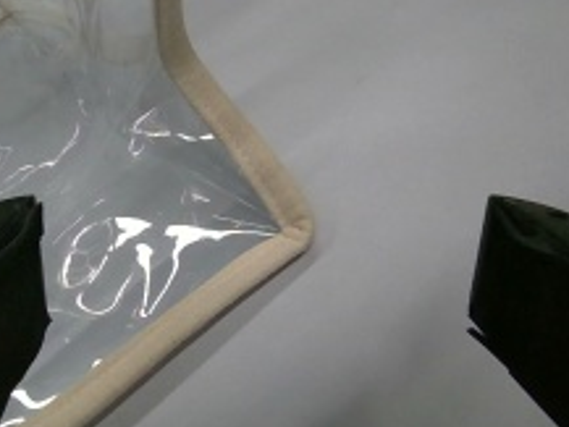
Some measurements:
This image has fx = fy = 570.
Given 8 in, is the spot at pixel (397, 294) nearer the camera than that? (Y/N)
Y
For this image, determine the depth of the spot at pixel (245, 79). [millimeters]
237 mm
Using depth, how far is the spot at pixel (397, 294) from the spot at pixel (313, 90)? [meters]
0.098 m
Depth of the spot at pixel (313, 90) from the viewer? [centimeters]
22.6 cm
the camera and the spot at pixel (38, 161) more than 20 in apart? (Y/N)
N
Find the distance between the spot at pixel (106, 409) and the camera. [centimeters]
14.6 cm
